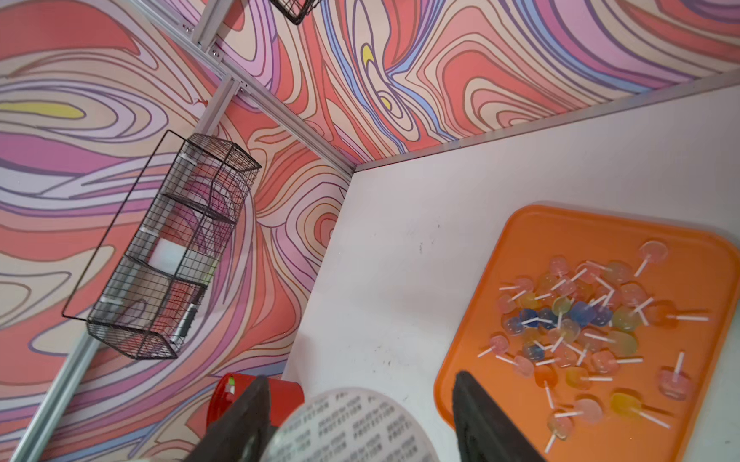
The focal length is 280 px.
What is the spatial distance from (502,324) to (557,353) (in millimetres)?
67

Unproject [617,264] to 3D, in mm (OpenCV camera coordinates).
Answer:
(283, 36, 330)

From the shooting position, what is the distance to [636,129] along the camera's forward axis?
37.8 centimetres

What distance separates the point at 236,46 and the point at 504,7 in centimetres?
53.2

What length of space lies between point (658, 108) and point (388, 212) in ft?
1.479

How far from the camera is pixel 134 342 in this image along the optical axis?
514 millimetres

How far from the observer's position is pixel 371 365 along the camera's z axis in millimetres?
517

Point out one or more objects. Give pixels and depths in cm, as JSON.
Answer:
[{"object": "printed disc", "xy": [350, 434], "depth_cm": 8.0}, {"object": "tray", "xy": [696, 255], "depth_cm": 29.2}]

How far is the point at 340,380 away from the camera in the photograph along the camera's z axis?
55.2 cm

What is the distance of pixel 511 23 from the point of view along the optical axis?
15.41 inches

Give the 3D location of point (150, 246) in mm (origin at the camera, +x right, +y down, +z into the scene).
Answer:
(-429, 29, 544)

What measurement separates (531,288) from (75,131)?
0.785 metres

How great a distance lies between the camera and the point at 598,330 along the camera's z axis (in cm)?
31.8

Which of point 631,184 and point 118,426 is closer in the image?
point 631,184

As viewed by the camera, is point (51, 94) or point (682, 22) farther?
point (51, 94)

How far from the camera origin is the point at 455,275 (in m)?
0.471

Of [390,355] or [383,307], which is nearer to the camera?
[390,355]

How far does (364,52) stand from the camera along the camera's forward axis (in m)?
0.514
